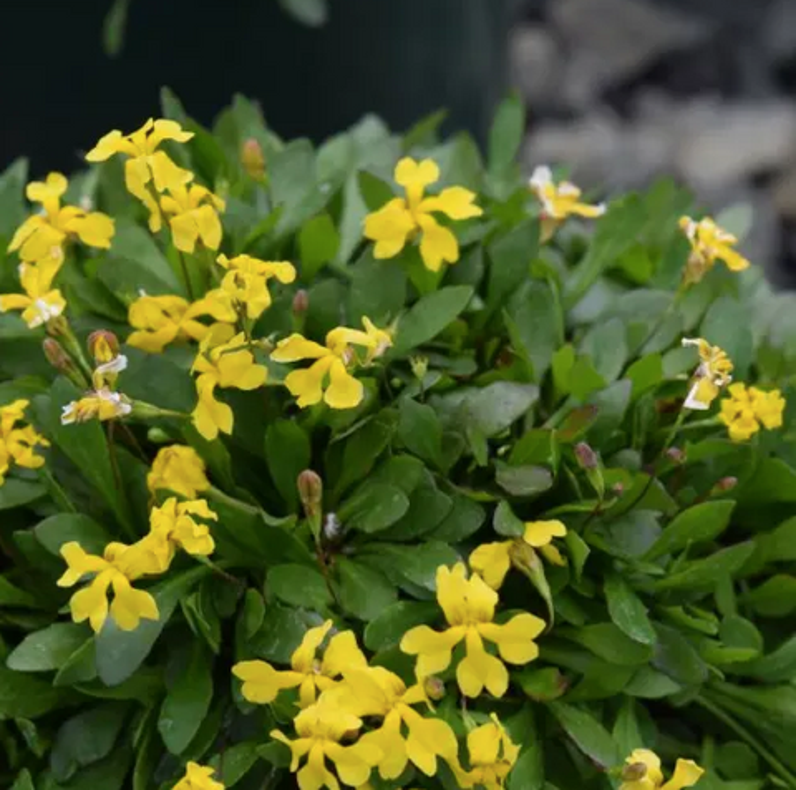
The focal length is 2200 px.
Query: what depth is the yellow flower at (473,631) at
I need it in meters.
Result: 0.374
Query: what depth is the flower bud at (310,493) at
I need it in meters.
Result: 0.392
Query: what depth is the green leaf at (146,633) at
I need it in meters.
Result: 0.396
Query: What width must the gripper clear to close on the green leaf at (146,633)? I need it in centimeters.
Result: 0.9
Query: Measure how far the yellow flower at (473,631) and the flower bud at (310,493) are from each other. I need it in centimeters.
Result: 4.1
